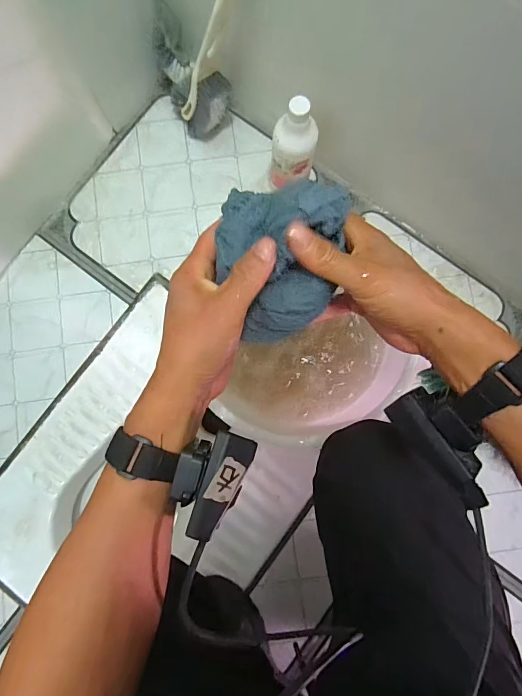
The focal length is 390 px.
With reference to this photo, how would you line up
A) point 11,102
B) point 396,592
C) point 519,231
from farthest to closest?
point 519,231
point 11,102
point 396,592

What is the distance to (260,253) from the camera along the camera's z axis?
0.895 feet

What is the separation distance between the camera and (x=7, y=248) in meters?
0.679

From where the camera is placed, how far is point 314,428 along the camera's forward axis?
536 mm

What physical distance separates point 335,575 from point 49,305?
2.038 ft

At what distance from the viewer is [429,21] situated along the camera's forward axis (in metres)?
0.554

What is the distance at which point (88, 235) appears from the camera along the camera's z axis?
0.712 m

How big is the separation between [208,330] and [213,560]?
0.487 meters

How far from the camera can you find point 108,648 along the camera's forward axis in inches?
9.46

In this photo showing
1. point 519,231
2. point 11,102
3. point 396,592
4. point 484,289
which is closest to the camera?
point 396,592

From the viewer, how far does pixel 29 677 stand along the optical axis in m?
0.225

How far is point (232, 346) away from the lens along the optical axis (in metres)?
0.286

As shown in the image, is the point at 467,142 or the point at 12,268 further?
the point at 12,268

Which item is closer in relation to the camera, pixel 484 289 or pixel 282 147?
pixel 282 147

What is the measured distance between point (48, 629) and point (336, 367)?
416 mm

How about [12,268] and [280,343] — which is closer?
[280,343]

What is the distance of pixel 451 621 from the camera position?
318 mm

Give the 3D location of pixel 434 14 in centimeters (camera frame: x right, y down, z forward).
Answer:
(24.1, -46.4, 54.7)

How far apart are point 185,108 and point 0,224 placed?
0.364m

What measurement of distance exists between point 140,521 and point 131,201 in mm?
617

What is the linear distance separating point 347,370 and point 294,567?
1.127 ft

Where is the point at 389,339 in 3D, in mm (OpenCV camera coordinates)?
(98, -7, 298)

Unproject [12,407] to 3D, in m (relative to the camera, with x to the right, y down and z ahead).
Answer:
(-0.424, 0.102, 0.671)
